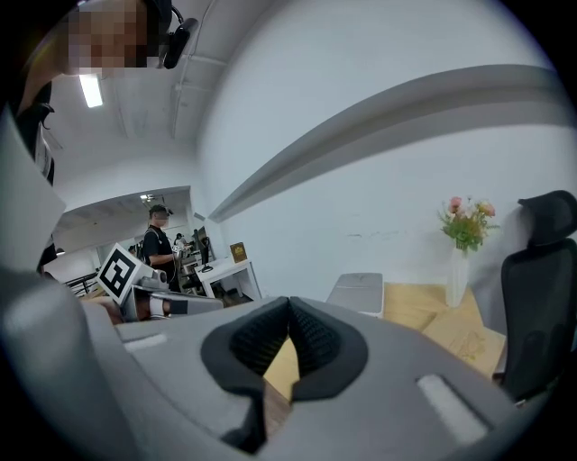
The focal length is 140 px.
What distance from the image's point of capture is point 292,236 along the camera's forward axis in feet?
3.297

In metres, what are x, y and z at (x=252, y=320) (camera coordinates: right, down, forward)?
(-0.020, 0.052, 0.068)

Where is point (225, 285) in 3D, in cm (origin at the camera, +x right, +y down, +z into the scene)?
(-120.4, 109.4, 237.4)

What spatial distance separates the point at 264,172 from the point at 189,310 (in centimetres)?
96.0

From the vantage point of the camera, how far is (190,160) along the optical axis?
219.7cm

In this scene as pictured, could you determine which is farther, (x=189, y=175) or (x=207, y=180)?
(x=189, y=175)

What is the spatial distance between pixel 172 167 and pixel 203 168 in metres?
0.748

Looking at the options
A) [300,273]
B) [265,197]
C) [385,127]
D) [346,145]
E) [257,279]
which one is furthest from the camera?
[257,279]

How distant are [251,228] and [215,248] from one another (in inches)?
56.22

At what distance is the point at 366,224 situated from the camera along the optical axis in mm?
609

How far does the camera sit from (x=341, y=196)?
2.216 feet

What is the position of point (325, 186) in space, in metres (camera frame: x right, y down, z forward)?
(0.211, -0.239, 0.729)

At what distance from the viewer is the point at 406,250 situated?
0.488m

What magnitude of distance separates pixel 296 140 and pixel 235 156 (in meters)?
0.709

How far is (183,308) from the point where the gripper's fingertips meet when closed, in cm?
14.2

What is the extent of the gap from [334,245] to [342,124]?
0.625 metres

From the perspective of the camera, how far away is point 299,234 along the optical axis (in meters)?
0.950

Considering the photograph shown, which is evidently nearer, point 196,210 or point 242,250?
point 242,250

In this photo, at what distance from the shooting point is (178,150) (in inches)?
79.92

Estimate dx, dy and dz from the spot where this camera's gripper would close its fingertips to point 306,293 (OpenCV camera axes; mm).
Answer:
(150, 470, 923)

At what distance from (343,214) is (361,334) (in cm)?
69.9

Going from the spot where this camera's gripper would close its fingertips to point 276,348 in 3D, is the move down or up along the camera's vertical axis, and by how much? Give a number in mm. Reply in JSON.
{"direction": "down", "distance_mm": 34}

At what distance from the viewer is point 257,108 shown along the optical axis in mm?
743

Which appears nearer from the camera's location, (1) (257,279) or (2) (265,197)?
(2) (265,197)

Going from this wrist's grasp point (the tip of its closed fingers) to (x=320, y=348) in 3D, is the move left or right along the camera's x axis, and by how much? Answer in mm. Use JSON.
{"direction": "right", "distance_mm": 25}

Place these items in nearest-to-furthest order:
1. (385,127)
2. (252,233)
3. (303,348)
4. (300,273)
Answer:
(303,348)
(385,127)
(300,273)
(252,233)

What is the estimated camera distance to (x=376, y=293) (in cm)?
41.6
